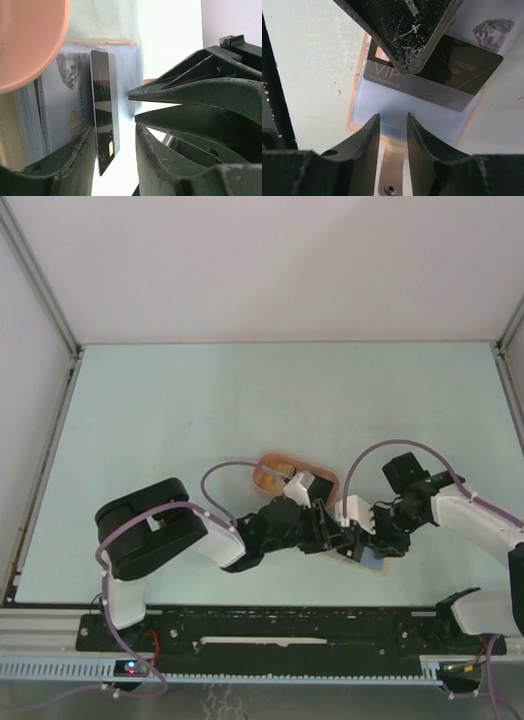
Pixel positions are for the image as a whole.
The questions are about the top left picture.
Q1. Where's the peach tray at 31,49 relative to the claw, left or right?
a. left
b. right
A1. a. left

